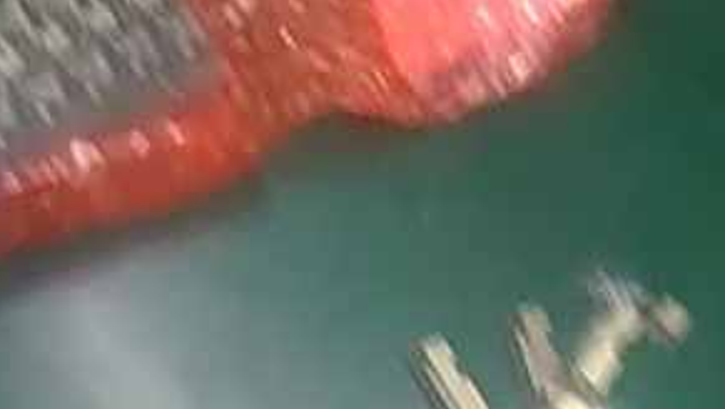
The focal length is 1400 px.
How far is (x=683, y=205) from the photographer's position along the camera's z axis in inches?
12.83

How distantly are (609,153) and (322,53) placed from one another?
0.074 metres

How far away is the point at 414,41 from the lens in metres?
0.352

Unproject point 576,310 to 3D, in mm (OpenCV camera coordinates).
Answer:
(48, 24, 311)

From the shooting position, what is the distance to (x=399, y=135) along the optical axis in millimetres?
336

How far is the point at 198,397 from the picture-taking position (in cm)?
30.9

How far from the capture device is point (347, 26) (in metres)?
0.355

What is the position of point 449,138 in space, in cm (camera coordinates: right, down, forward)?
(2.1, -1.6, 33.6)

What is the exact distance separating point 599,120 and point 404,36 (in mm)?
55

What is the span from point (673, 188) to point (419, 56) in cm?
7.1

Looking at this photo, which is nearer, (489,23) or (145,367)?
(145,367)

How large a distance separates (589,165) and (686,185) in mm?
23

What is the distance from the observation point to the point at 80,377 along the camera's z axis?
0.315m

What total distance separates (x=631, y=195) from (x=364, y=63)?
0.073 m

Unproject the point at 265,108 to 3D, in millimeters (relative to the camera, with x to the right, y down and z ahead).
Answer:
(-23, -23, 333)

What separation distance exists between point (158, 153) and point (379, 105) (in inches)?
2.18

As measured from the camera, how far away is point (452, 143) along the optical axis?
0.335 metres

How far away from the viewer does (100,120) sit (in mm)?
325

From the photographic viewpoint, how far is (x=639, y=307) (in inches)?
12.24
